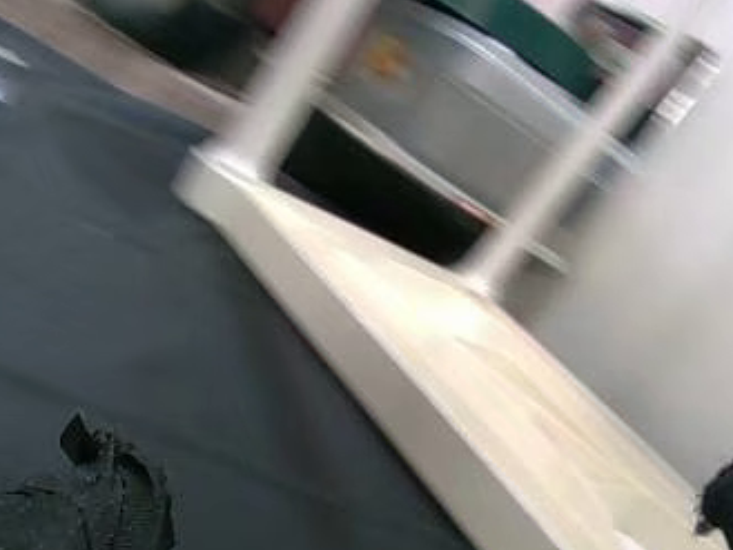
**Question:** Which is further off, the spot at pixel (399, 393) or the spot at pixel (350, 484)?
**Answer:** the spot at pixel (399, 393)

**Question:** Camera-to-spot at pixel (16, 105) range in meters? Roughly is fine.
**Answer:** 0.58 metres

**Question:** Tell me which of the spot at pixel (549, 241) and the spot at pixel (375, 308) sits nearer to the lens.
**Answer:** the spot at pixel (375, 308)

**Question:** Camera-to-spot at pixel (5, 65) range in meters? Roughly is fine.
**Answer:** 0.65 metres

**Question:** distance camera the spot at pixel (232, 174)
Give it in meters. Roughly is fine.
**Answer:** 0.63 metres

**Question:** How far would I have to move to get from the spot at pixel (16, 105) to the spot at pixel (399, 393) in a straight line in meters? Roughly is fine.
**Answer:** 0.30 metres

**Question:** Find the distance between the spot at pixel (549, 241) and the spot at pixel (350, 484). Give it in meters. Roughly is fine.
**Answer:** 0.69 metres

